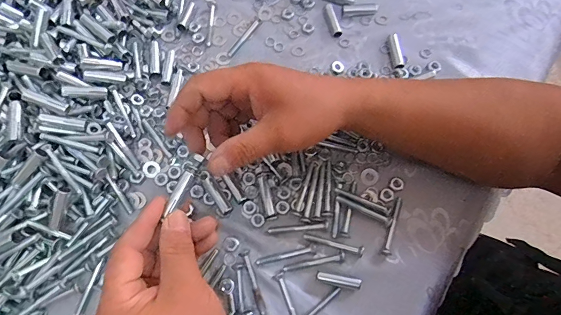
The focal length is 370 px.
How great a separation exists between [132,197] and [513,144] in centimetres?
34.7

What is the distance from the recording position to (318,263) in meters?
0.341

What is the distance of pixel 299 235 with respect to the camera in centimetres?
35.0

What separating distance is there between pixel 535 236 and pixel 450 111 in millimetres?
1012

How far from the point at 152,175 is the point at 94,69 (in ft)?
0.394

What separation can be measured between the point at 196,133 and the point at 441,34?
302mm

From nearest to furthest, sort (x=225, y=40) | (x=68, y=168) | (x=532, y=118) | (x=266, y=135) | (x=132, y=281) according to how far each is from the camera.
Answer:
(x=132, y=281) < (x=266, y=135) < (x=532, y=118) < (x=68, y=168) < (x=225, y=40)

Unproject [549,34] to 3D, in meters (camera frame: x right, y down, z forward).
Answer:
(0.307, -0.141, 0.428)

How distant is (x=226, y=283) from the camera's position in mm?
337

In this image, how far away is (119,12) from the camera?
0.390 meters

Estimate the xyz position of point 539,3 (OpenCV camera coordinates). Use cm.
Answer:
(30.2, -17.9, 43.6)

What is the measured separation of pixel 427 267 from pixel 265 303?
0.152m

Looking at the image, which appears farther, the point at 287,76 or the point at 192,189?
the point at 192,189

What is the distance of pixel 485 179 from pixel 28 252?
16.65 inches

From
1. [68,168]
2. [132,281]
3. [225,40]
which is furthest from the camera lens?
[225,40]

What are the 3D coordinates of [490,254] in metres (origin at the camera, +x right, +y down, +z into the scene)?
(0.294, 0.136, 0.524)

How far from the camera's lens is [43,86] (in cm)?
36.5

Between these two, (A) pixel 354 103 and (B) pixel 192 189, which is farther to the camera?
(B) pixel 192 189

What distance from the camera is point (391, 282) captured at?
340 millimetres

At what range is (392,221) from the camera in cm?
34.9

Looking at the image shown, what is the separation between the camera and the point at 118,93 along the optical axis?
0.379 m

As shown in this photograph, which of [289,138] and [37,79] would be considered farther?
[37,79]

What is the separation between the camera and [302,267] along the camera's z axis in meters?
0.341
